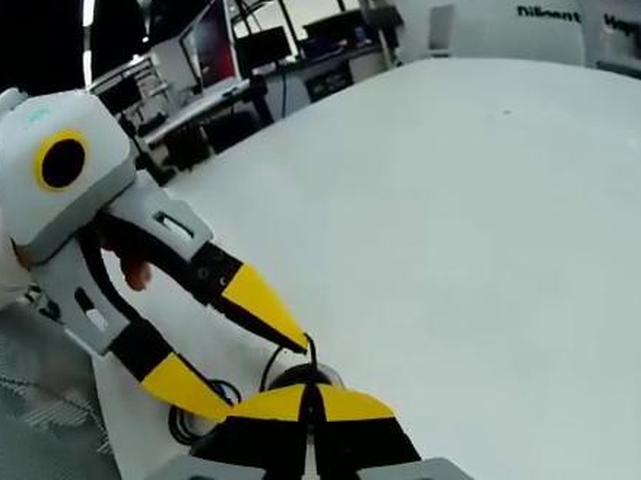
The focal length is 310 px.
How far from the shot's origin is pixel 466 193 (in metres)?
0.259

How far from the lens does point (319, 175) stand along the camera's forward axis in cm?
36.9

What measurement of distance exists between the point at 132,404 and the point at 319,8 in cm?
381.4

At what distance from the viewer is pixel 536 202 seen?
218 millimetres

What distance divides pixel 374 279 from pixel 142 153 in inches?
142.32

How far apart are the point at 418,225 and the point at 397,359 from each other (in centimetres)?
12.1

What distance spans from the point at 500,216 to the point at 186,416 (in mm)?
272

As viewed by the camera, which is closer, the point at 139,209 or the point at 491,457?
the point at 491,457

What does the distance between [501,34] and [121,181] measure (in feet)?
6.938

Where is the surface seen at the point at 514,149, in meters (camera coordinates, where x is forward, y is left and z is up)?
(0.294, -0.224, 0.102)

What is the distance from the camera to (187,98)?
153.12 inches

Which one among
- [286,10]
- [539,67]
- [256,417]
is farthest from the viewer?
[286,10]

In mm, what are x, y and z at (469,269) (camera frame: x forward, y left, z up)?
(193, -101, -20)

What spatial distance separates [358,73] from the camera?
1990mm

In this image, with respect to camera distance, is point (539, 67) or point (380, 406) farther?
point (539, 67)

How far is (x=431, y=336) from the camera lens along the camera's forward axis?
0.164 m

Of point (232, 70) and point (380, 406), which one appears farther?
point (232, 70)

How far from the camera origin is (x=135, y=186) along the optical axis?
143 mm

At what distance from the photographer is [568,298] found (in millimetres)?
145

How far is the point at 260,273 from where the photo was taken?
25.4cm

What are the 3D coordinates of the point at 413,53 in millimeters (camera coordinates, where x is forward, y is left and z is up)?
(1967, -721, 1414)

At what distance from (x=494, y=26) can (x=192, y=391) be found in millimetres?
2183

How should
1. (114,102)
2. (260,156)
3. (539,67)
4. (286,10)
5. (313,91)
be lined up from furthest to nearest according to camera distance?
(286,10), (114,102), (313,91), (539,67), (260,156)
